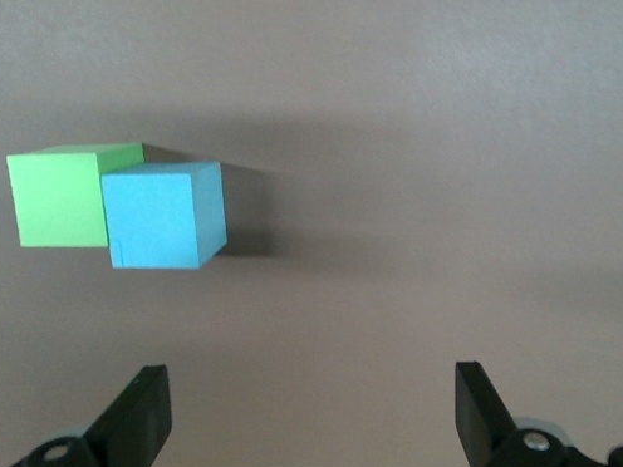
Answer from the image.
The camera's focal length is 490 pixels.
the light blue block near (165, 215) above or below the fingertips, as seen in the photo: above
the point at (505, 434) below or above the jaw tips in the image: below
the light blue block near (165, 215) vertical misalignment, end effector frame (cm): up 3
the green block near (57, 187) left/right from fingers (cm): left 17
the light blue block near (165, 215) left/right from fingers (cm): left 10
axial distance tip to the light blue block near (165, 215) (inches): 5
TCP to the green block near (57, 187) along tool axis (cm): 14
